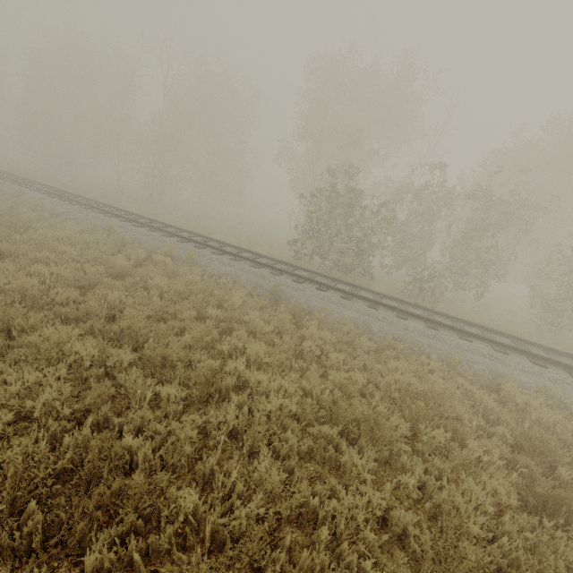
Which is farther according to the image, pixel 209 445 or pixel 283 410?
pixel 283 410

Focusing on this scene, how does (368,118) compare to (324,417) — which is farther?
(368,118)

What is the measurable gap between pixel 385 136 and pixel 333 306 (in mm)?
22192

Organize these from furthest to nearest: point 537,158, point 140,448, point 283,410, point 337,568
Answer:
point 537,158
point 283,410
point 140,448
point 337,568

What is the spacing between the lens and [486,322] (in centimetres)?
1202

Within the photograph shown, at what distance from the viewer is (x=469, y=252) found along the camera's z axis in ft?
48.7

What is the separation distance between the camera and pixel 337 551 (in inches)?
119

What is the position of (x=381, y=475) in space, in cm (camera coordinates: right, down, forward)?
(143, 283, 429)

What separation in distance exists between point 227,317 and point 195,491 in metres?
4.21

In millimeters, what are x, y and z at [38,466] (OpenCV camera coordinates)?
(-2657, 1920, 3064)

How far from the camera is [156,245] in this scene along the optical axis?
12211mm

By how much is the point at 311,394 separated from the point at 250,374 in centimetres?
133

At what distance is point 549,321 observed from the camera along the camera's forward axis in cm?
1323

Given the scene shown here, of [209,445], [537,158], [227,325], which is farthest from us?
[537,158]

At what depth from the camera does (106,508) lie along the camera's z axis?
120 inches

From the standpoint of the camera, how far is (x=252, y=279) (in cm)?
1064

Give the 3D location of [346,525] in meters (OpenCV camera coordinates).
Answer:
(0.73, 2.90, 3.48)

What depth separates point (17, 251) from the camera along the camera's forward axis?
8.27 m

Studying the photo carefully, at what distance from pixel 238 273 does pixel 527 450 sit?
9161 mm

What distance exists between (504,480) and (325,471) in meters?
2.70

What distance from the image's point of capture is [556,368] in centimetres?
859

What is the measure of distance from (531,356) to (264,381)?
349 inches

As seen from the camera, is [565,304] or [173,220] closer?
[565,304]
